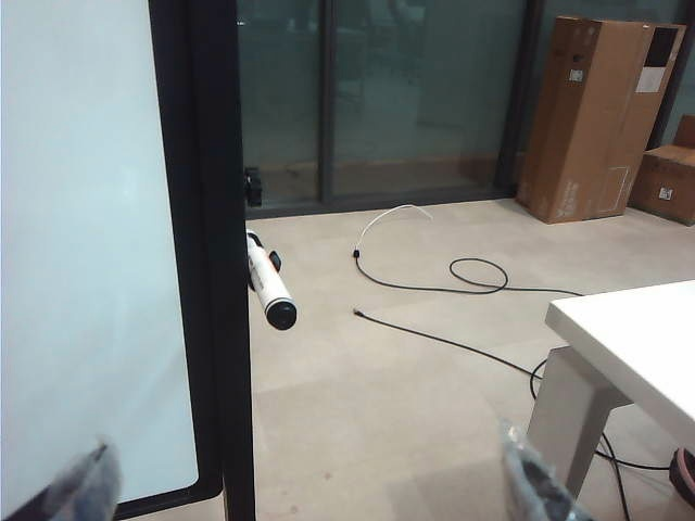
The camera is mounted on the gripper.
* **end effector to the whiteboard @ (95, 355) axial:** 145 mm
* **the whiteboard @ (95, 355) lateral side:** Left
